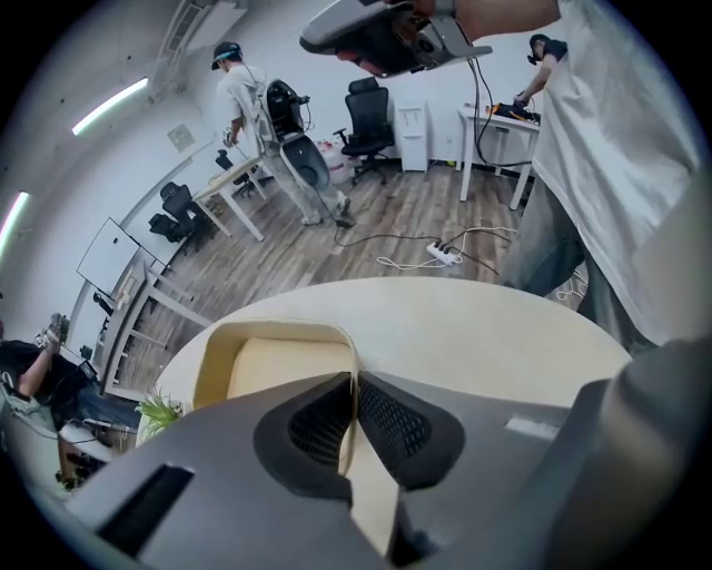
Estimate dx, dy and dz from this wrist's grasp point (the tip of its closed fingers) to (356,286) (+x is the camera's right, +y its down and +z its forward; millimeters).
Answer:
(-6, -55, 79)

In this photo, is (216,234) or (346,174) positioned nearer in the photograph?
(346,174)

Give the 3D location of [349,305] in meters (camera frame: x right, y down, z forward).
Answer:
(-0.005, 0.019, 0.178)

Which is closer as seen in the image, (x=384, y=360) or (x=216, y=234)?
(x=384, y=360)

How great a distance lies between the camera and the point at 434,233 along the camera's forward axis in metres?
1.209

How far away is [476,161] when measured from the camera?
152.5cm

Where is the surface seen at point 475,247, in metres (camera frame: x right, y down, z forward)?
(0.870, -0.291, 1.045)

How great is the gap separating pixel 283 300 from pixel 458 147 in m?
2.479

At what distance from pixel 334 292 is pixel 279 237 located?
179.9 centimetres

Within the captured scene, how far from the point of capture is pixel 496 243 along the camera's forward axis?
101.6 centimetres

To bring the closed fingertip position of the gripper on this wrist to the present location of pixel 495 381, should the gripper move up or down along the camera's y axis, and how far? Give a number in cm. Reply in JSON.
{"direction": "down", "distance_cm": 2.4}

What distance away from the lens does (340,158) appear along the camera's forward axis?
1.824 m

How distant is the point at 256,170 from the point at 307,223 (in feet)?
9.653

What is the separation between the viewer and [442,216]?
1.286 m

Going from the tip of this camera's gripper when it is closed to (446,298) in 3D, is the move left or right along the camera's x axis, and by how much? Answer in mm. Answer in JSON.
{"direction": "right", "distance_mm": 83}

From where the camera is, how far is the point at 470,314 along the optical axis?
5.52 inches

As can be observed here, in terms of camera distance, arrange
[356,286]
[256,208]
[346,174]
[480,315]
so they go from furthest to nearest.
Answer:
[256,208] > [346,174] > [356,286] > [480,315]

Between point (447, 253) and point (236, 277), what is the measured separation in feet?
6.351

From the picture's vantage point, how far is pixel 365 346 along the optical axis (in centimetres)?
15.1

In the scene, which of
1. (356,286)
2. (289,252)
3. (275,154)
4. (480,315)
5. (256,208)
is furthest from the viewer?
(256,208)

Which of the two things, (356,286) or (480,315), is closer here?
(480,315)

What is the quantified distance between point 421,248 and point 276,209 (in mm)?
2043

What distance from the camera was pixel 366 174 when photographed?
6.723 ft

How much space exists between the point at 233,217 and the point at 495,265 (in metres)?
3.782

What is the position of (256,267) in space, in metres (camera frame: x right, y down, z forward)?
(-0.980, -0.204, 1.541)

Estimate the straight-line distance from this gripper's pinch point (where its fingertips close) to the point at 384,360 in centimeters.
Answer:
3.6

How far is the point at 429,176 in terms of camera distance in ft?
5.545
